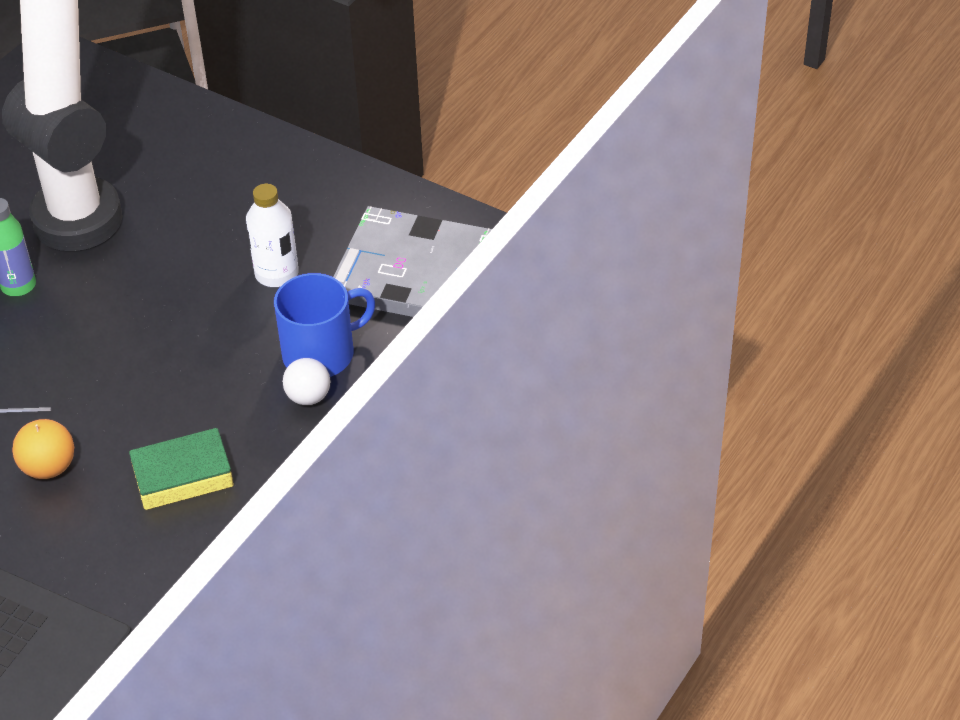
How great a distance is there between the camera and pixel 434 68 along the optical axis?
398.9cm

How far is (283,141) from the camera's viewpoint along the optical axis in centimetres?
264.4

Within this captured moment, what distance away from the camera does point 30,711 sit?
2019mm

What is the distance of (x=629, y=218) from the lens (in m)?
1.968

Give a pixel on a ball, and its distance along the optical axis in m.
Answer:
(306, 381), 2.275 m

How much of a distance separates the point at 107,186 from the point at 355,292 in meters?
0.427

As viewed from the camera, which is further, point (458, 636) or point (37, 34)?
point (37, 34)

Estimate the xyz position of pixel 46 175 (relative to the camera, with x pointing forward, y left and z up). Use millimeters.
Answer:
(2445, 551, 235)

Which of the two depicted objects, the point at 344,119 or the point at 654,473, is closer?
the point at 654,473

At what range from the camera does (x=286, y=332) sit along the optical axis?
90.51 inches

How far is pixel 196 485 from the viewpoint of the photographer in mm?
2209

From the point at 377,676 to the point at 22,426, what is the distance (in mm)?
673

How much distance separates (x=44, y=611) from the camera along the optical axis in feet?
6.908

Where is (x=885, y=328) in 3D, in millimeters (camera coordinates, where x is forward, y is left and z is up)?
(3456, -729, 57)

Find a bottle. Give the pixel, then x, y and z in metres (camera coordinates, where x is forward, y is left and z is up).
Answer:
[271, 238], at (2.391, 0.259, 0.151)

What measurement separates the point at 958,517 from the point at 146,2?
157.6cm

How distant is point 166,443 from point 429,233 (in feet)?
1.527

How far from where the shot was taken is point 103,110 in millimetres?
2699
